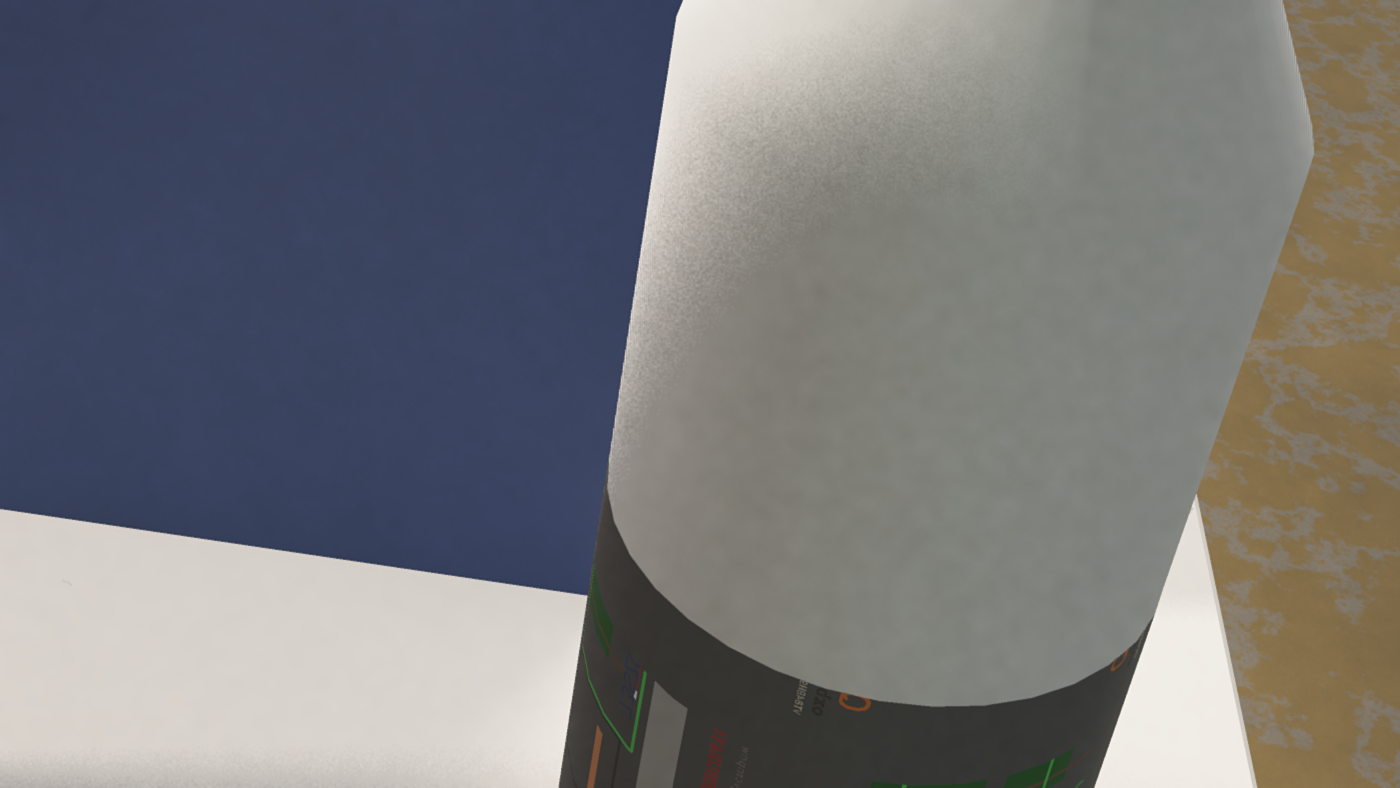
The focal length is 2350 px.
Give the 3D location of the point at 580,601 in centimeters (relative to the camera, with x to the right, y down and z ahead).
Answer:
(-2.9, 5.0, 56.9)

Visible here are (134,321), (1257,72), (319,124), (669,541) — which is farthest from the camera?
(134,321)

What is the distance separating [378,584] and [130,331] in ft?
0.280

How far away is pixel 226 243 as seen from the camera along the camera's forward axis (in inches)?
20.32

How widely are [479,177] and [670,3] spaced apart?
0.059m

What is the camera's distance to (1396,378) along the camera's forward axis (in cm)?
221.8

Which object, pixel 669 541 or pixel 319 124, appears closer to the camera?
pixel 669 541

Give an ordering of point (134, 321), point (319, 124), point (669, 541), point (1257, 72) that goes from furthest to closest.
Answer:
1. point (134, 321)
2. point (319, 124)
3. point (669, 541)
4. point (1257, 72)

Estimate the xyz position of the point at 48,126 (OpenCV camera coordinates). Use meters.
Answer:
(-0.139, -0.057, 0.501)

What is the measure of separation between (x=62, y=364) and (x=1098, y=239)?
1.046ft

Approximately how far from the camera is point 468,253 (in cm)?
51.4

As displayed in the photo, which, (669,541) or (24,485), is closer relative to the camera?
(669,541)

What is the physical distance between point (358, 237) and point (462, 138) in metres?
0.035

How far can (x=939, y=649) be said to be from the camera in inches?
12.80

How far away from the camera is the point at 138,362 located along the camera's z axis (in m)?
0.537

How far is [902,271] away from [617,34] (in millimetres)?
203

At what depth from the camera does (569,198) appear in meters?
0.504

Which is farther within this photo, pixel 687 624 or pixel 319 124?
pixel 319 124

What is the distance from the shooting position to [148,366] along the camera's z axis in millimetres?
538

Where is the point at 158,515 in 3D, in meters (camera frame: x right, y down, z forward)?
(-0.130, 0.029, 0.564)

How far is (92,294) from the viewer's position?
52.7 centimetres

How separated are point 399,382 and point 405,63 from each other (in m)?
0.083

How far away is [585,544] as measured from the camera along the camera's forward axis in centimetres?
56.1
